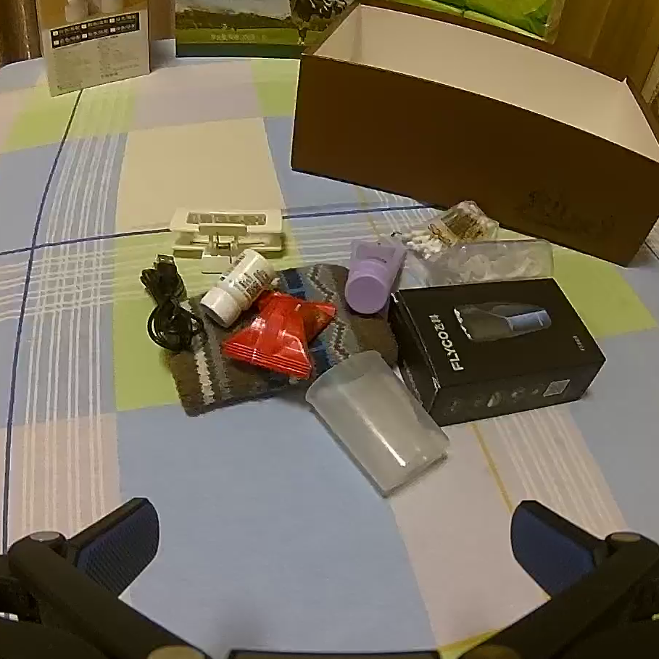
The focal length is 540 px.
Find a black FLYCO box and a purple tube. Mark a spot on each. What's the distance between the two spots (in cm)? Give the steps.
Black FLYCO box: at (496, 347), depth ≈ 31.9 cm
Purple tube: at (375, 272), depth ≈ 34.1 cm
Gap across the image ≈ 8.7 cm
Depth gap = 34.1 - 31.9 = 2.2 cm
Distance = √(gap across the image² + depth gap²) = √(8.7² + 2.2²) = 9.0 cm
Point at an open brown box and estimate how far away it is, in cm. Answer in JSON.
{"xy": [484, 153], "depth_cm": 41.6}
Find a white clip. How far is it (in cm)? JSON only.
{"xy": [228, 232], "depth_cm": 37.5}
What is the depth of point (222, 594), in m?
0.257
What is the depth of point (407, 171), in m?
0.451
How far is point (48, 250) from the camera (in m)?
0.388
